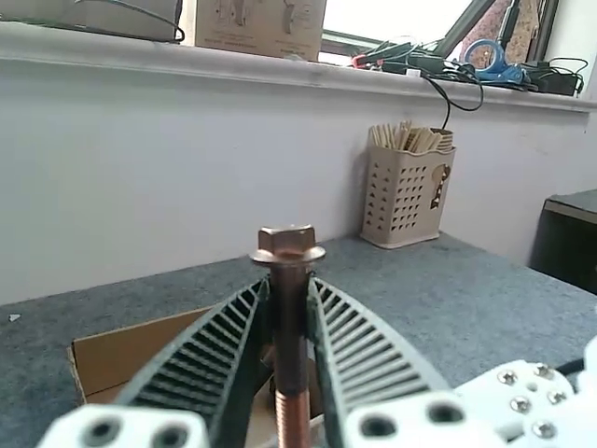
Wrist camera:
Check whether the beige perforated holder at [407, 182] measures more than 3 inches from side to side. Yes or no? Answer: yes
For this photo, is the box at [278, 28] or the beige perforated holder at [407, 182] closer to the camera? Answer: box
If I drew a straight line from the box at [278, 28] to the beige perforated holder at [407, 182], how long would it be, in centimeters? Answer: 26.7
